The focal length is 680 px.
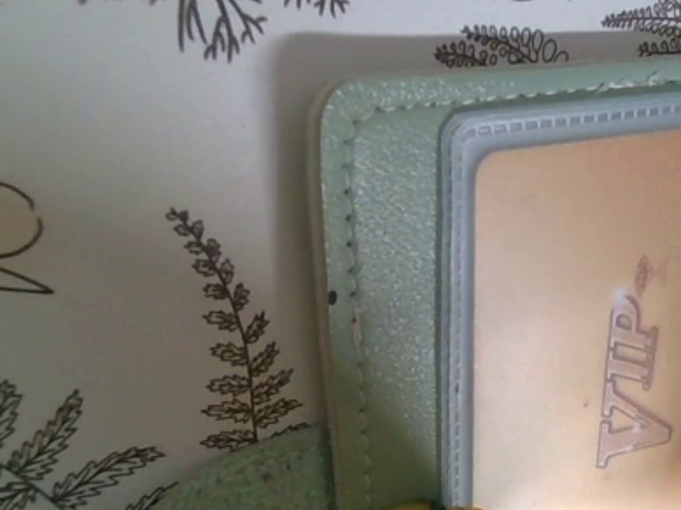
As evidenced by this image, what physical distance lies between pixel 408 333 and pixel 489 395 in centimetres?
1.5

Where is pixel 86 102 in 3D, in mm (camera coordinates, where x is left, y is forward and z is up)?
(23, 66, 14)

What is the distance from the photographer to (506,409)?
0.291ft

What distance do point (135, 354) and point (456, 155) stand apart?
0.134ft

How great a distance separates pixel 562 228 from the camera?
84mm

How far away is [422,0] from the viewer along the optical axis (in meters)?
0.076

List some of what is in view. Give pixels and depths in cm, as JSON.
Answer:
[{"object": "orange credit card", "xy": [611, 309], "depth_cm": 9.0}]

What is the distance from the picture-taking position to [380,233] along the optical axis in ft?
0.253

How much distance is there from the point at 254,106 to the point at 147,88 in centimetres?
1.0

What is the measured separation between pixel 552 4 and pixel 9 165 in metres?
0.062

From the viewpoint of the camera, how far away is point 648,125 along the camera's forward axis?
3.39 inches

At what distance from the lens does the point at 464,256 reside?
80 millimetres

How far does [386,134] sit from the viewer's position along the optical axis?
0.245 feet

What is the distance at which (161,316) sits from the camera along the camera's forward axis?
7.4 centimetres

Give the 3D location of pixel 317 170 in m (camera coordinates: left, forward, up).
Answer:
(0.002, 0.075, 0.009)
